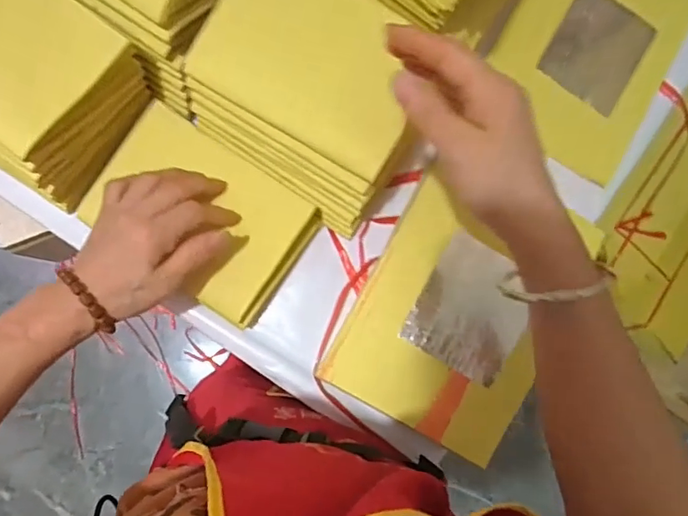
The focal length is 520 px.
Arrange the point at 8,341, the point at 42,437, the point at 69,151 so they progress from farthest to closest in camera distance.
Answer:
the point at 42,437 > the point at 69,151 > the point at 8,341

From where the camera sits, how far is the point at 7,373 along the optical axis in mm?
313

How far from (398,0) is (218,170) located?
330 mm

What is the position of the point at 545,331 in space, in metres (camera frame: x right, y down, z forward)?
(0.116, 0.043, 0.293)

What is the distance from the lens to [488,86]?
0.890 ft

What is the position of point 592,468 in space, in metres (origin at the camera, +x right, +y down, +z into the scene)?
(0.137, 0.116, 0.273)

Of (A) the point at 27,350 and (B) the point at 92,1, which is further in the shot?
(B) the point at 92,1

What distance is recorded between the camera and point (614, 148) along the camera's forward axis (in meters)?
0.508

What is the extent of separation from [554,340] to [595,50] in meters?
0.366

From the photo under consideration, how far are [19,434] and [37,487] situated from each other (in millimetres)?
137

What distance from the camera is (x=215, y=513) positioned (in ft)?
0.646

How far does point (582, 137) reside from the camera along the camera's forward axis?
0.518 metres

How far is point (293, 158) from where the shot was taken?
16.03 inches

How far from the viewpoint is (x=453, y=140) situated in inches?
10.90

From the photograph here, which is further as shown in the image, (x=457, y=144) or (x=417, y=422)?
(x=417, y=422)

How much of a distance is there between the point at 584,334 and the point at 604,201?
0.898 feet

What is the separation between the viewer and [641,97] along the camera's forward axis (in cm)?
52.1

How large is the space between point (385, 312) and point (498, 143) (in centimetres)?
18.2

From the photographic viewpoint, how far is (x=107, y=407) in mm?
1273

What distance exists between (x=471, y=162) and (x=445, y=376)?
0.641 feet

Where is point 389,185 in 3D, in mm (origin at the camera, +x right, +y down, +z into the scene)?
(42, -64, 482)

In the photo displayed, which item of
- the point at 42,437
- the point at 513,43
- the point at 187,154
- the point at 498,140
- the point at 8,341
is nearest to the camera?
the point at 498,140

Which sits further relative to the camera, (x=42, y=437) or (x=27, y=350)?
(x=42, y=437)
